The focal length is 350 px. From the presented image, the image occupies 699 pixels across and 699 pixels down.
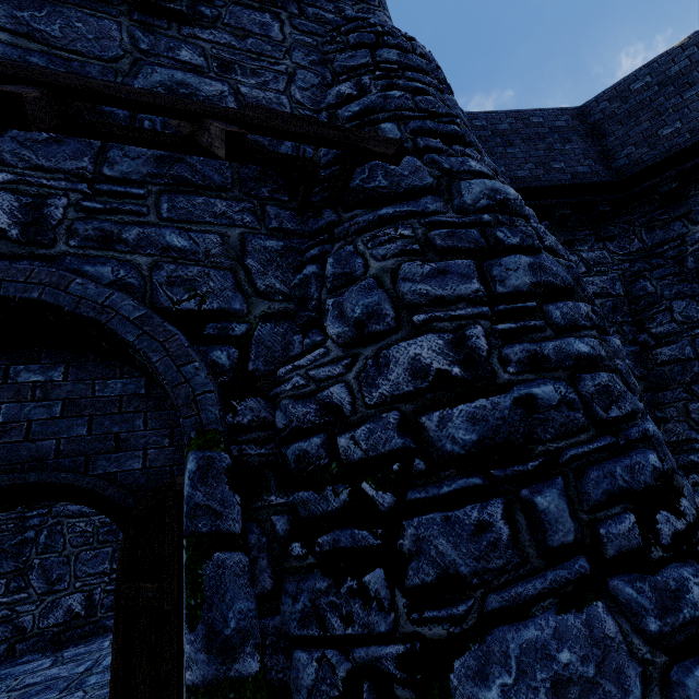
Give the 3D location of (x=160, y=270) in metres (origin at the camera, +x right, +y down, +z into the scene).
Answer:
(-1.71, -0.71, 3.15)

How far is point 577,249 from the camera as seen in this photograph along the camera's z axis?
317 inches

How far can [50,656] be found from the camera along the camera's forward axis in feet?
23.1

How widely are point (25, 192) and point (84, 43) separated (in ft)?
7.05

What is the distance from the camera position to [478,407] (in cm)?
244

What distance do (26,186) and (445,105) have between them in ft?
16.2

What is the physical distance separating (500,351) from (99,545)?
33.8 feet

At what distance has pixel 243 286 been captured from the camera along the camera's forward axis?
11.0ft

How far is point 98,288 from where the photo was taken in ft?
9.31

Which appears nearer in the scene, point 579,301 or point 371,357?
point 371,357

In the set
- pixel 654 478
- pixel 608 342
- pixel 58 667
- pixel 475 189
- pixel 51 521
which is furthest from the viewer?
pixel 51 521

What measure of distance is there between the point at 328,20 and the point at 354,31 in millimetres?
637

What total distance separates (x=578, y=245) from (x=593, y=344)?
21.1ft

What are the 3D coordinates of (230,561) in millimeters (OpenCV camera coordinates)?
(-799, 1433, 2357)

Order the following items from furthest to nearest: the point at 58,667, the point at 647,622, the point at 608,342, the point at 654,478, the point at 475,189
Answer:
the point at 58,667 → the point at 475,189 → the point at 608,342 → the point at 654,478 → the point at 647,622

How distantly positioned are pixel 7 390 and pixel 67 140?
7.98ft

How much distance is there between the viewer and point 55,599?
7.84m

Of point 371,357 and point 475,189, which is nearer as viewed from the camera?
point 371,357

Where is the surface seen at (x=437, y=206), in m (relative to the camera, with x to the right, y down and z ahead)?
(0.86, -1.39, 3.40)

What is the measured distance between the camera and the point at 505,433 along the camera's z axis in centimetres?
243

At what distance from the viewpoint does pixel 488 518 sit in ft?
7.31

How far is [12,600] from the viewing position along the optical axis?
762 centimetres

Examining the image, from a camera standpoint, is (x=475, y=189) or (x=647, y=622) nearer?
(x=647, y=622)
